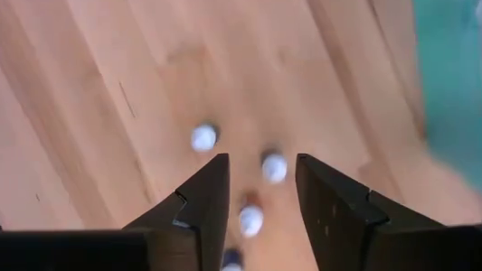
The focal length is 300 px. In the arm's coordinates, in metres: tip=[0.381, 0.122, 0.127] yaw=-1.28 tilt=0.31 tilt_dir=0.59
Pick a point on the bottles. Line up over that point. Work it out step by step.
Bottles: at (273, 168)
Going straight down, the gripper lands at: (270, 132)
Gap right in the image: about 0.002 m
Gap up in the image: about -0.020 m
Image right, in the arm's axes = (cos(yaw), sin(yaw)) = (cos(-1.28), sin(-1.28)) = (0.287, -0.958)
Image up, in the arm's axes = (-sin(yaw), cos(yaw)) = (0.958, 0.287)
Move = gap right * image right + gap up * image up = 0.002 * (0.287, -0.958) + (-0.020) * (0.958, 0.287) = (-0.019, -0.008) m
Goal = tip + move = (0.381, 0.122) + (-0.019, -0.008) = (0.362, 0.114) m
Length of the move = sqrt((-0.019)^2 + (-0.008)^2) = 0.021 m
Lined up to begin with (within 0.02 m)? 0.021 >= 0.02, so no
